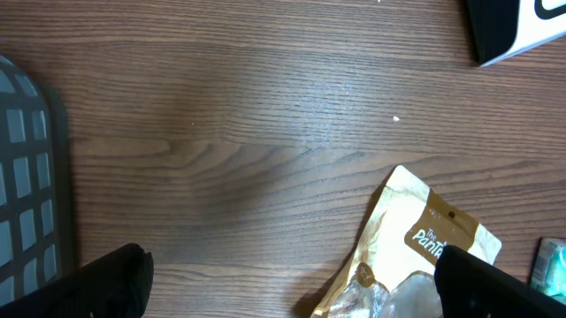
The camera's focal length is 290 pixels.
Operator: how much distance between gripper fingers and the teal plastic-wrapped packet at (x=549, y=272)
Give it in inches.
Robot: roughly 14.0in
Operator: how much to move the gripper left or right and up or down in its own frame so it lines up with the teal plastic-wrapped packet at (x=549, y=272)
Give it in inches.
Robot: It's 11.0in to the right and 6.5in down in the gripper's frame.
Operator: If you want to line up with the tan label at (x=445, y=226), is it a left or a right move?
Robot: Right.
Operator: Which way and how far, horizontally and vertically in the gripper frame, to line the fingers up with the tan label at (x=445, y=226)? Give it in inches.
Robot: The sideways and vertical offset from the gripper's axis to the tan label at (x=445, y=226) is 6.4in to the right and 4.5in down.
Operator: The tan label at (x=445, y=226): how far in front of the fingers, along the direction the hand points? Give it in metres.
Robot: The tan label at (x=445, y=226): 0.157m.
